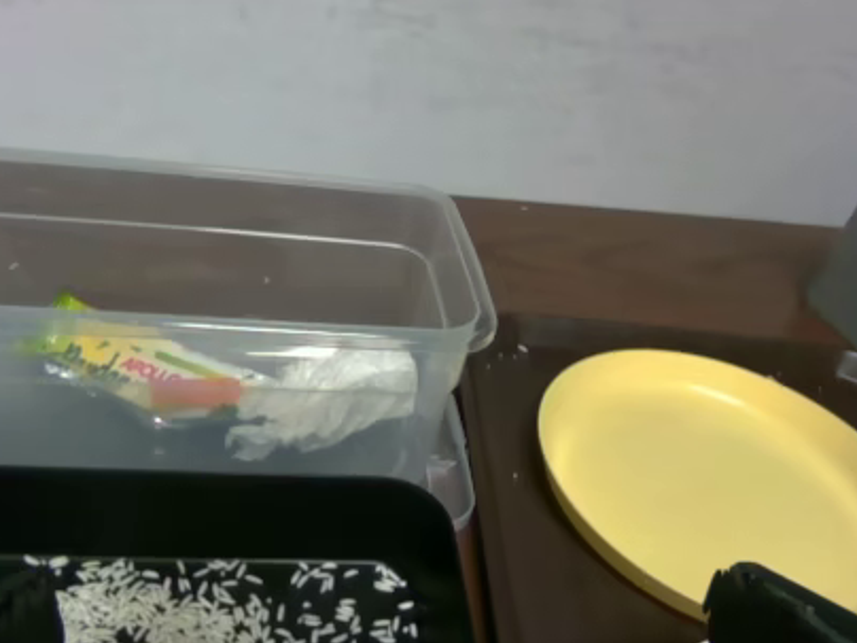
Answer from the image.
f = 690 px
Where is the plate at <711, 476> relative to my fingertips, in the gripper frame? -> right by 170 millimeters / down by 135 millimeters / forward by 220 millimeters
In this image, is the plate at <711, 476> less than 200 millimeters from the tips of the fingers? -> nope
